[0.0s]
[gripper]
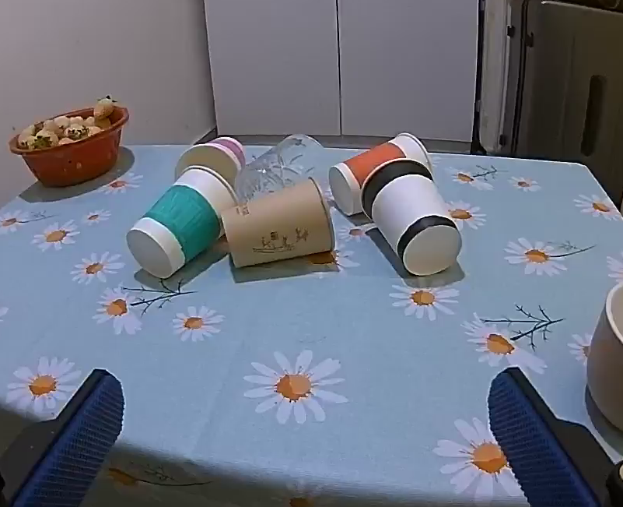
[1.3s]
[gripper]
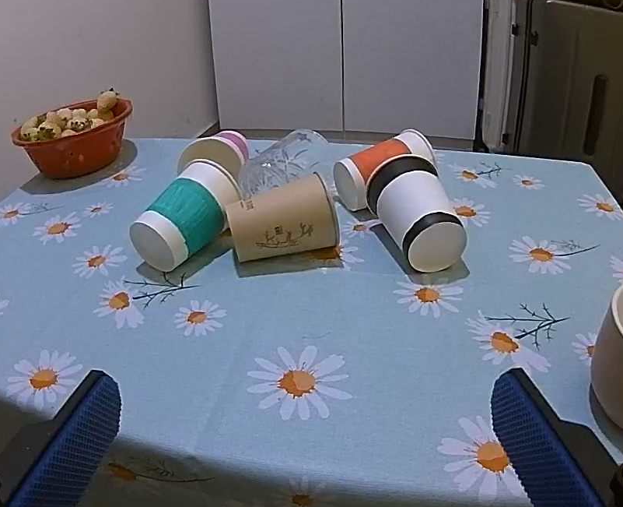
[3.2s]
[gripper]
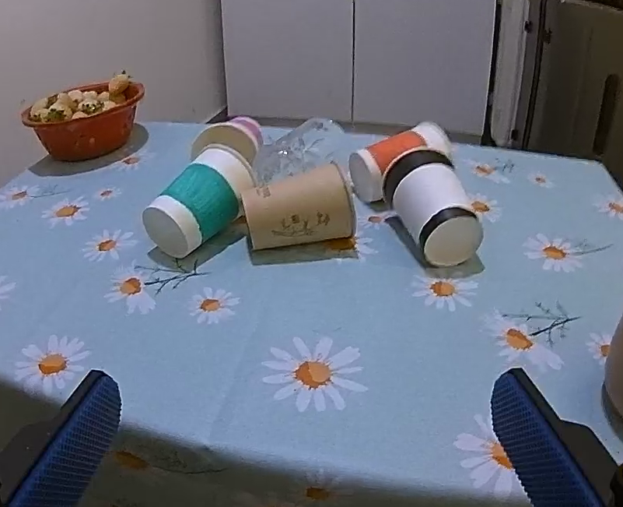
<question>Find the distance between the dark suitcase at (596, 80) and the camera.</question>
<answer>Approx. 102.7 centimeters</answer>
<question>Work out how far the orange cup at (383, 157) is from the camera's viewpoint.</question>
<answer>Approx. 46.1 centimeters</answer>
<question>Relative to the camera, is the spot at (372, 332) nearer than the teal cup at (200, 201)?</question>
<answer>Yes</answer>
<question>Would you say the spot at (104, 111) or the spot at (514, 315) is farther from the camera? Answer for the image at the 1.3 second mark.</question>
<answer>The spot at (104, 111)</answer>
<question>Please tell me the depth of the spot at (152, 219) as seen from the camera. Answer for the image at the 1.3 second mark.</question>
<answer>Approx. 38.8 centimeters</answer>
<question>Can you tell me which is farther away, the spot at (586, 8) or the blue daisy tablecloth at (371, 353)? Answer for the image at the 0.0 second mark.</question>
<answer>The spot at (586, 8)</answer>
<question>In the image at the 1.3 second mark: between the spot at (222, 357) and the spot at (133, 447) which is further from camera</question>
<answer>The spot at (222, 357)</answer>
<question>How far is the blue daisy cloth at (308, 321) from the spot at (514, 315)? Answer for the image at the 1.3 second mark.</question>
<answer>Approx. 16.2 centimeters</answer>
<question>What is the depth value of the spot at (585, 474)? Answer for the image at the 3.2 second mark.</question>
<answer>Approx. 7.0 centimeters</answer>
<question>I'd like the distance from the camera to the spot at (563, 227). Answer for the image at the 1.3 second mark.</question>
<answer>Approx. 45.6 centimeters</answer>
